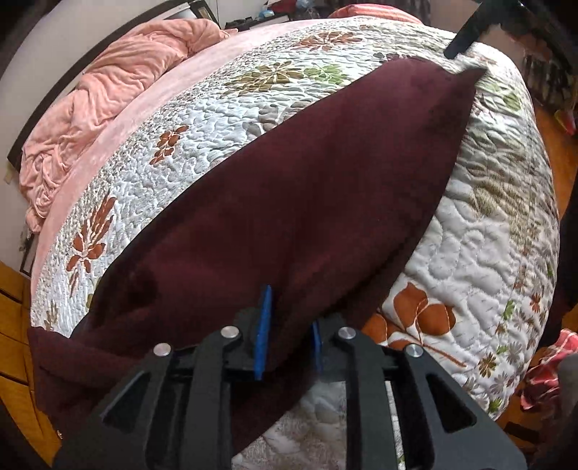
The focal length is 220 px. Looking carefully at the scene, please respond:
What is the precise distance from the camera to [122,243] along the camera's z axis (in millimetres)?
201

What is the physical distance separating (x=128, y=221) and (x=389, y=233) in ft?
0.894

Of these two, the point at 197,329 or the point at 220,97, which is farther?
the point at 220,97

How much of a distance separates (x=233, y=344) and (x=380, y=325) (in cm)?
8.2

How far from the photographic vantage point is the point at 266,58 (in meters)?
0.361

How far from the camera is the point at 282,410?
9.6 centimetres

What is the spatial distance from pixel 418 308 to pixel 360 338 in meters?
0.058

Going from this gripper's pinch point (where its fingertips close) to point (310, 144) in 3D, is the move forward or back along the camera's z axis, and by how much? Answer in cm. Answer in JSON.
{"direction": "forward", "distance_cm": 2.9}

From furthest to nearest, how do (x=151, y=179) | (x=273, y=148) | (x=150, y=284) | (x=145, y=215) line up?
(x=151, y=179) > (x=145, y=215) > (x=273, y=148) > (x=150, y=284)

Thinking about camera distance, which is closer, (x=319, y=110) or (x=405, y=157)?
(x=405, y=157)

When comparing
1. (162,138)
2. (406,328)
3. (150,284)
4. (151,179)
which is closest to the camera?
(406,328)

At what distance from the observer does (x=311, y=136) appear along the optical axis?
0.163 metres

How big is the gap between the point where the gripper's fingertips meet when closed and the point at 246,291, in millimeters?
26

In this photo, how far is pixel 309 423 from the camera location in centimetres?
9.2

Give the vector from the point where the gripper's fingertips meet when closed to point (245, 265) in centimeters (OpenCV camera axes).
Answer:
(-2.8, -1.8, 0.3)

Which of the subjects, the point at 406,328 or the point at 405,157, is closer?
the point at 406,328

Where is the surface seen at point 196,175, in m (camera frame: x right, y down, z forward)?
(-0.099, -0.065, 0.213)

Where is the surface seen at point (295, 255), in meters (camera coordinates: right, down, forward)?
(0.003, 0.010, 0.130)

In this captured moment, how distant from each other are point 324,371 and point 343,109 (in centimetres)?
19.5

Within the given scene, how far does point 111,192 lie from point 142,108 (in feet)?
1.568

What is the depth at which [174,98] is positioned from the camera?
40.1 centimetres

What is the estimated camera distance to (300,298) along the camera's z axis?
0.379 ft

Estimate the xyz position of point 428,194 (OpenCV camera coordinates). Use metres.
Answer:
(0.095, -0.030, 0.130)

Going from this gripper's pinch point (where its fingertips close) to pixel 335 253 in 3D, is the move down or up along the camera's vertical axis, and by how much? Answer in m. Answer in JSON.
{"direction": "up", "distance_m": 0.026}

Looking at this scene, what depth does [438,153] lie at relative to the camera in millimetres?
138

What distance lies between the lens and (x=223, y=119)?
0.257 m

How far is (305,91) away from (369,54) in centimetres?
18.4
